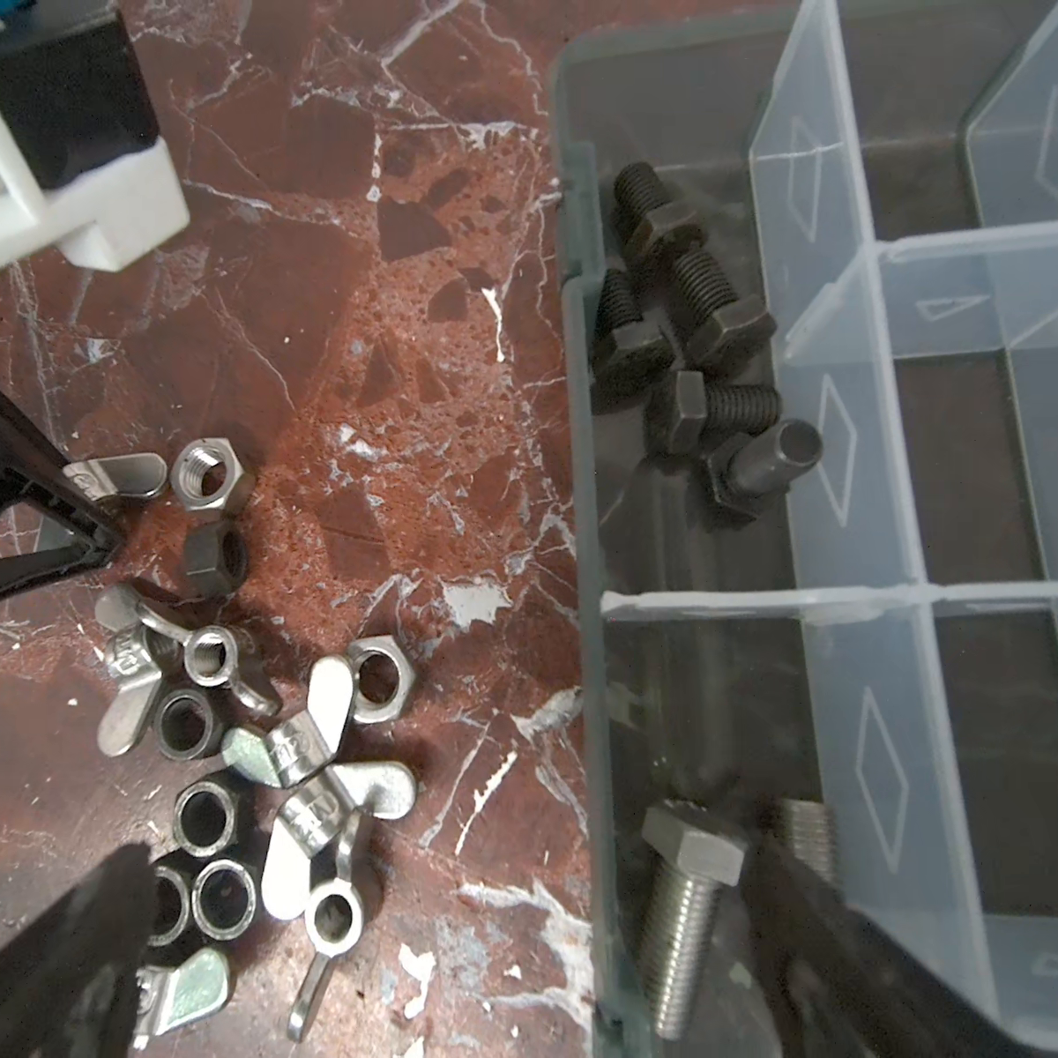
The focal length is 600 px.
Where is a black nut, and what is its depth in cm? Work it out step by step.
Pixel: (214, 548)
Edges: (213, 522), (218, 597)
Apparent size = sqrt((218 - 213)^2 + (597 - 522)^2) = 75 px
True size: about 2.3 cm
Distance from the camera = focal length * true size / apparent size = 600 * 2.3 / 75 = 18.4 cm
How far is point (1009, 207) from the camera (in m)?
0.174
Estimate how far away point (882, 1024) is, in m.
0.064
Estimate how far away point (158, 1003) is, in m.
0.168
